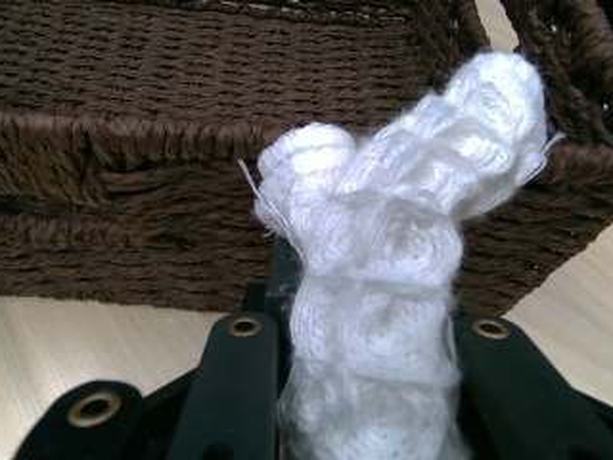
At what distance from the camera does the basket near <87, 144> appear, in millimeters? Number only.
99
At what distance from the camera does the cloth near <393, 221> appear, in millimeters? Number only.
67
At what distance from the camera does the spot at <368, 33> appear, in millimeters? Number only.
325
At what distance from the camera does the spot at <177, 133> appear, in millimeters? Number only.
95
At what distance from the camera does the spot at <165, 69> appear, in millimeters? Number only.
286
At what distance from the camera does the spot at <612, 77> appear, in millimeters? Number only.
122
